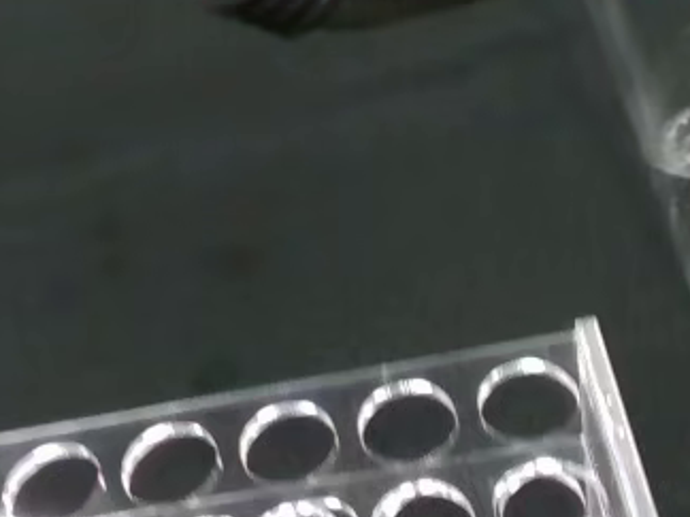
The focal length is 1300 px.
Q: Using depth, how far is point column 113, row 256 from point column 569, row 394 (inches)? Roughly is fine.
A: 6 in.
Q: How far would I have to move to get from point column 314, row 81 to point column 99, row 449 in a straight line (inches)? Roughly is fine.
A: 7 in.
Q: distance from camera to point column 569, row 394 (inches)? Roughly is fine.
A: 13 in.
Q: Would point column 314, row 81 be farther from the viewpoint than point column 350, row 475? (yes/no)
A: Yes.
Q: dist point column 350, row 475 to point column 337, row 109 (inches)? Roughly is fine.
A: 6 in.
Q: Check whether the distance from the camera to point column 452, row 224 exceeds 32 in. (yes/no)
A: No.
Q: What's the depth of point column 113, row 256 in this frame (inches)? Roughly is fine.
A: 16 in.
